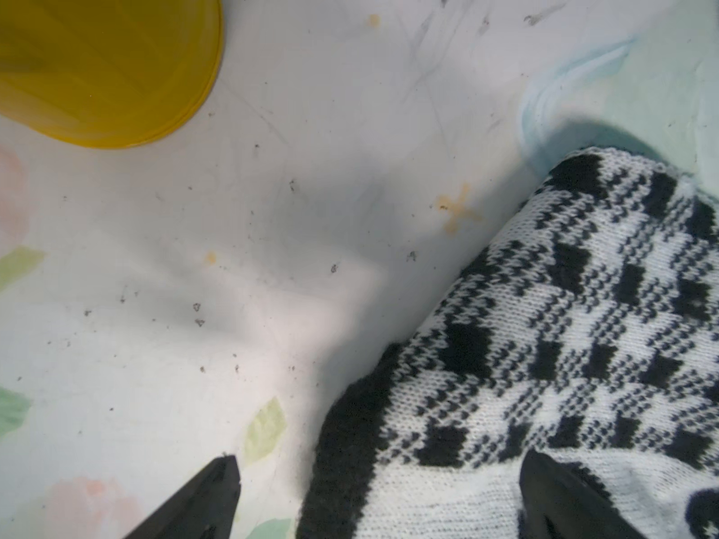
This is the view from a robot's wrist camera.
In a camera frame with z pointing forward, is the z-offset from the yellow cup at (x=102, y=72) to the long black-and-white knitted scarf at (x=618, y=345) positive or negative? positive
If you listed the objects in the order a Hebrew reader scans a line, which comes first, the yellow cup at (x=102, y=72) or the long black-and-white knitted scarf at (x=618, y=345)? the long black-and-white knitted scarf
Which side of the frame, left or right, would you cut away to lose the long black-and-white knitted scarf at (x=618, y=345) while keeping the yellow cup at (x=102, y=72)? right
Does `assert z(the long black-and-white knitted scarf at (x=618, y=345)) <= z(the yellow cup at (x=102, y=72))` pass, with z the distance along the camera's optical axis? no
